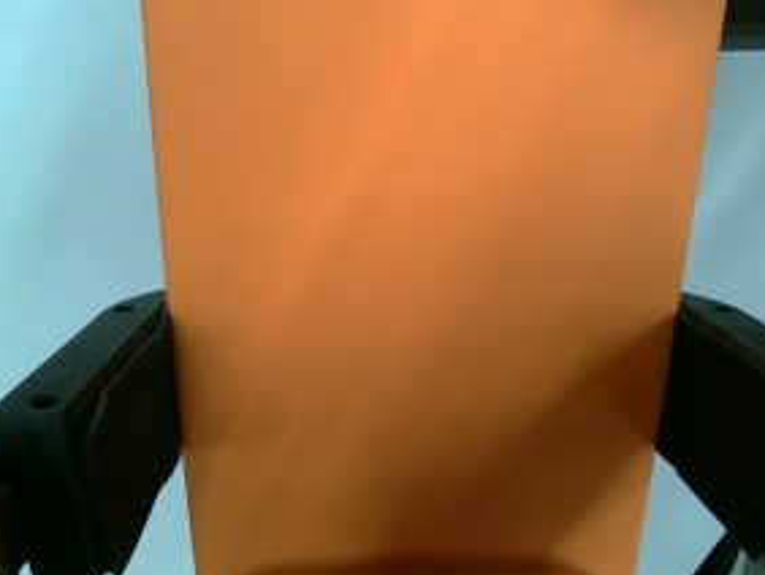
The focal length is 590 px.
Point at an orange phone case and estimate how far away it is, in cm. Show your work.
Location: (429, 153)
Edge pixels: (174, 325), (671, 325)
Apparent size = 671 - 174 = 497 px
True size ≈ 6.9 cm
Distance = focal length * true size / apparent size = 590 * 6.9 / 497 = 8.2 cm
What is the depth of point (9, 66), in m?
0.193
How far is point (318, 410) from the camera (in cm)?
8.4
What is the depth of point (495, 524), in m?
0.090
